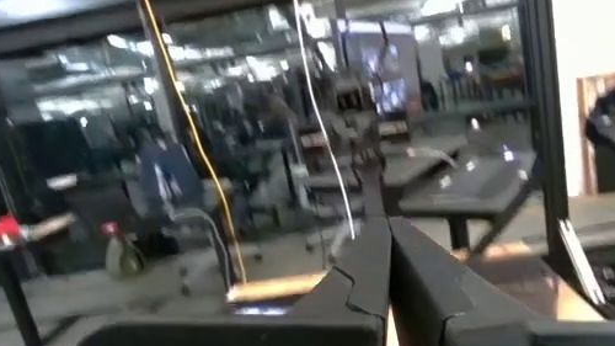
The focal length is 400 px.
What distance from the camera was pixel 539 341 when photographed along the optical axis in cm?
3.4

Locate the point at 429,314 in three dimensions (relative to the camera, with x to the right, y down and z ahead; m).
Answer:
(0.021, 0.024, 0.065)

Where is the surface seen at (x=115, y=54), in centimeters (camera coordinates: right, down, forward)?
(-160.7, -99.6, 348.0)

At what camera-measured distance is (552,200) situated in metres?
0.75

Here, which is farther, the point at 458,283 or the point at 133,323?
the point at 458,283

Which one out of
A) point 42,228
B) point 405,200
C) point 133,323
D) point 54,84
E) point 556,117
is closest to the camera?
point 133,323

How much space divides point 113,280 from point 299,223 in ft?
5.48

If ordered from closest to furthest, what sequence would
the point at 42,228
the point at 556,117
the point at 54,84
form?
the point at 556,117 < the point at 42,228 < the point at 54,84

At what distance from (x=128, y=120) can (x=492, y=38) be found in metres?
3.24

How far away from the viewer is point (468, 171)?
1431 millimetres

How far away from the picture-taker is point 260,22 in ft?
11.12

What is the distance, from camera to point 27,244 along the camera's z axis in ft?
7.51

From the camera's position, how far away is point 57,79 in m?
3.53

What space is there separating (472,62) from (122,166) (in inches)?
126.44

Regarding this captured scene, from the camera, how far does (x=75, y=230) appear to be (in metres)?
2.41

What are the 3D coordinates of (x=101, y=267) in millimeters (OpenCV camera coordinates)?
(-1888, 873, 3868)

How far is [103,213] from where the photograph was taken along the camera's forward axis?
7.802 feet

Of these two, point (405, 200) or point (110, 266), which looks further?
point (110, 266)

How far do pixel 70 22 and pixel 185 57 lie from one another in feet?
2.84

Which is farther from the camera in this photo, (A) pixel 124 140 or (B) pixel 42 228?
(A) pixel 124 140

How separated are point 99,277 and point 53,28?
2129mm

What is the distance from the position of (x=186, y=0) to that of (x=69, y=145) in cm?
163.1

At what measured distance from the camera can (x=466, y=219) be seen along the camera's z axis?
44.78 inches
